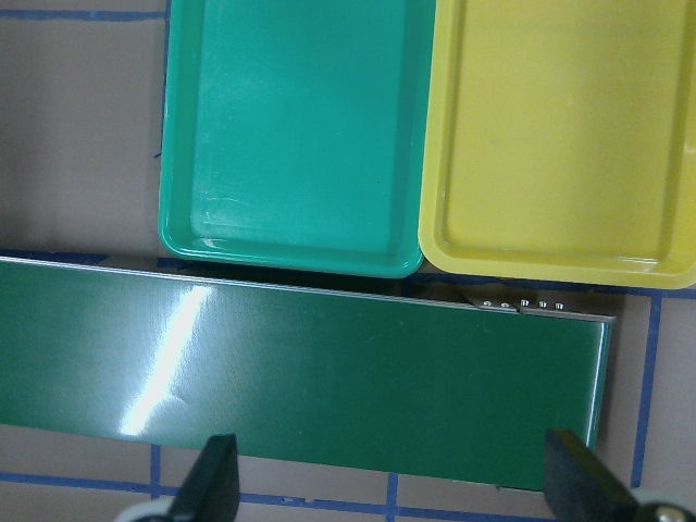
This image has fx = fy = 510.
Straight-line range from the fingertips to the green tray at pixel column 296, row 111: 39 cm.
